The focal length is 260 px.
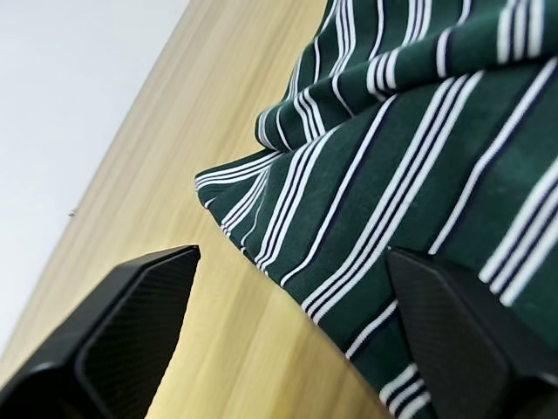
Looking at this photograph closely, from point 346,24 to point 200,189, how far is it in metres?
0.140

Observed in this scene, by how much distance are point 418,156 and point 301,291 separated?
68 millimetres

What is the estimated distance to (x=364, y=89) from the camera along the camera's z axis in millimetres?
113

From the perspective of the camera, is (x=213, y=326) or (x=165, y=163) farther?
(x=165, y=163)

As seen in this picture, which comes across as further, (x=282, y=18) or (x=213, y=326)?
(x=282, y=18)

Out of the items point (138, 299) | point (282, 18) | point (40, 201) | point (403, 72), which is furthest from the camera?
point (40, 201)

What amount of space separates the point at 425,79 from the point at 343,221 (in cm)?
5.9

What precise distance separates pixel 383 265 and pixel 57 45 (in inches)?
23.80

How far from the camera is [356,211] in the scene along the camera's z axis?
10.5 centimetres

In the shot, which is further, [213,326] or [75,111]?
[75,111]

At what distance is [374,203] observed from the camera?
0.101 metres

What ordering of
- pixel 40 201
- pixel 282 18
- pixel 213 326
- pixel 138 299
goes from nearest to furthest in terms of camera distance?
1. pixel 138 299
2. pixel 213 326
3. pixel 282 18
4. pixel 40 201

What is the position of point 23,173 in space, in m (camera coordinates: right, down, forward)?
(-0.425, -0.088, 0.428)

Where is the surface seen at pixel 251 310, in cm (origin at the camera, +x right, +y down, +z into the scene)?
(-1.5, 4.1, 12.8)

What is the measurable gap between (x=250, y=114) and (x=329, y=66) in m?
0.070

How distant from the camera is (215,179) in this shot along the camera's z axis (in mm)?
191

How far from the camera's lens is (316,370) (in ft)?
0.323

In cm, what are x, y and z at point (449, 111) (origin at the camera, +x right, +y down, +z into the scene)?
(5.5, -3.8, 8.8)

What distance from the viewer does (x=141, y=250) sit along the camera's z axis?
23.3 centimetres

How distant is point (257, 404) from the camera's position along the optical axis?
0.108 meters

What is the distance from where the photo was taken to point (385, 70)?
104mm

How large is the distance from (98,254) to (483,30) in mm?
368

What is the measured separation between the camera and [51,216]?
469 mm
